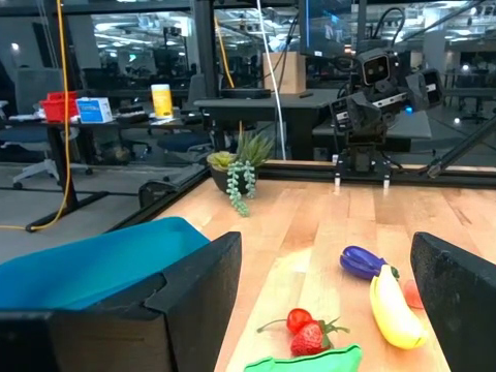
Question: Trimming a strip off just one side edge, which side, right or left, would you crop to cut out the eggplant but keep the blue tupperware?
Answer: Right

Question: To switch this shot from landscape to portrait, suppose you rotate it a quarter turn to the right, clockwise. Would the blue tupperware then sit below or above the eggplant?
Answer: Above

Question: Does hugging the right side of the frame give less or more clearance from the banana than hugging the left side?
Answer: Less

